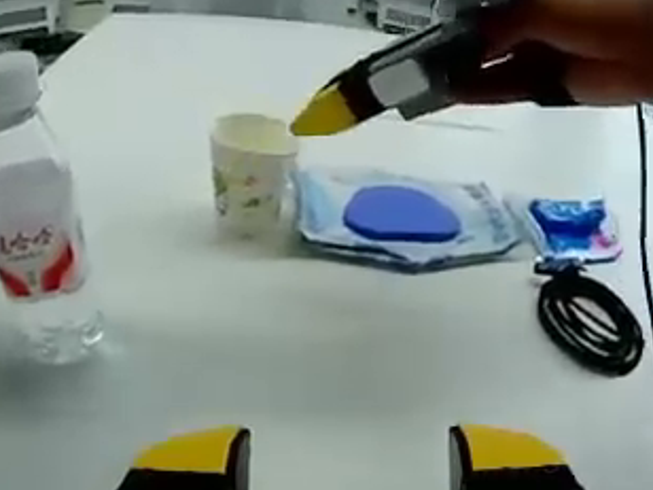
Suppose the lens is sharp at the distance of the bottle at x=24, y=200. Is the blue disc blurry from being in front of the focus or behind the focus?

behind the focus

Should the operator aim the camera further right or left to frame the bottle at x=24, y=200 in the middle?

left

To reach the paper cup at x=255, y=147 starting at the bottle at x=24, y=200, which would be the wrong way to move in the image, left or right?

left

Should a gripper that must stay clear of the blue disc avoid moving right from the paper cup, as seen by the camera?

yes

